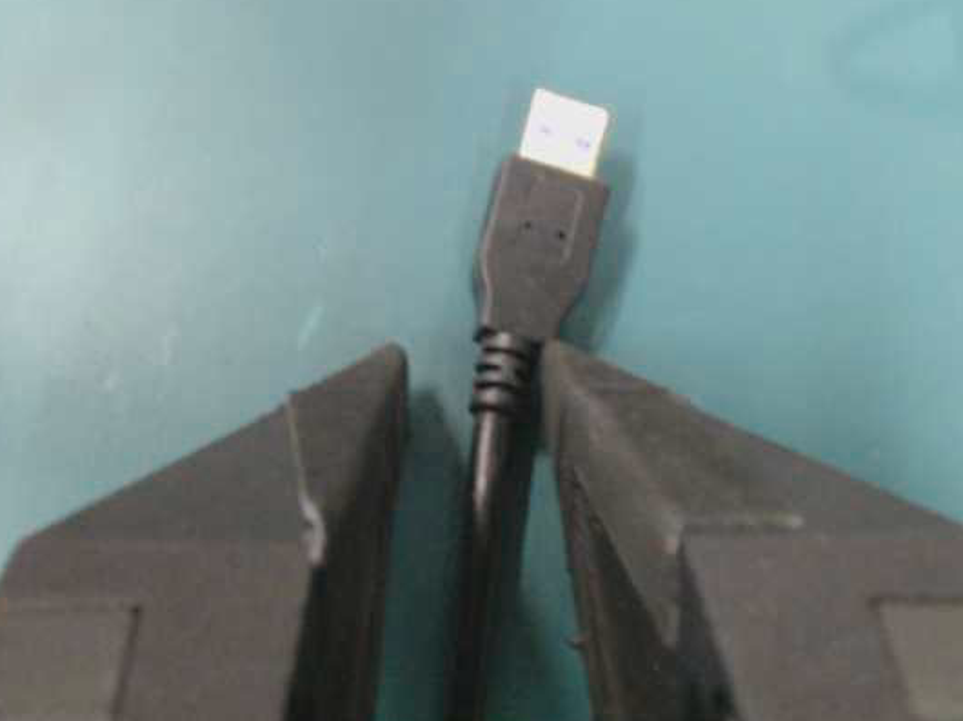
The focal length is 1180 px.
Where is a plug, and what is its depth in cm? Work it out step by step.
Position in the image: (544, 237)
Edge pixels: (490, 208), (596, 233)
Apparent span = √((596 - 490)² + (233 - 208)²) = 109 px
True span ≈ 1.2 cm
Distance = focal length · true span / apparent span = 1180 · 1.2 / 109 = 13.0 cm
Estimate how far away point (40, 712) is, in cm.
5.7
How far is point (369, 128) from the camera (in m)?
0.148
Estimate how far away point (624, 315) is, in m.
0.142
